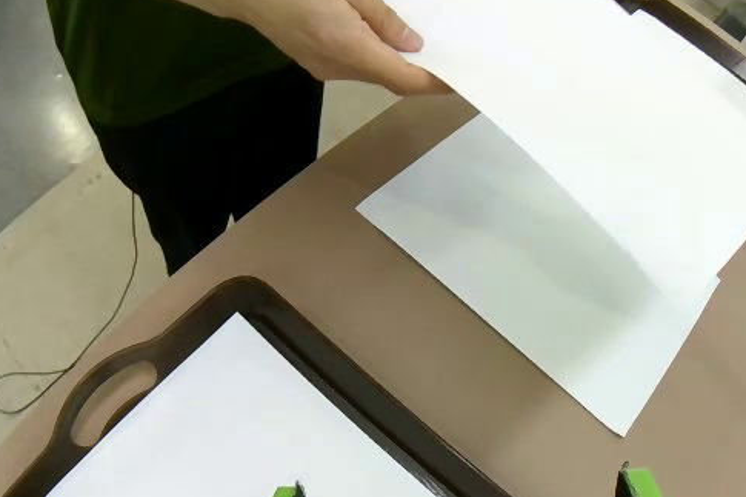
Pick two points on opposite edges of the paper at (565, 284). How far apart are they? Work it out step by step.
Real span ≈ 29.7 cm
Endpoints: (403, 171), (671, 359)
Span in the image = √((671 − 403)² + (359 − 171)²) = 327 px
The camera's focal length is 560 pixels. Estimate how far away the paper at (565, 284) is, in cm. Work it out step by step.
Depth = focal length × real span ÷ span in the image = 560 × 29.7 ÷ 327 = 50.9 cm
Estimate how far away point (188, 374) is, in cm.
37.8
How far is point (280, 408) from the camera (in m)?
0.38
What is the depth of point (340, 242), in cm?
45.4
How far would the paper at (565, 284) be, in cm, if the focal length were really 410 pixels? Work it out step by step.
Depth = focal length × real span ÷ span in the image = 410 × 29.7 ÷ 327 = 37.2 cm
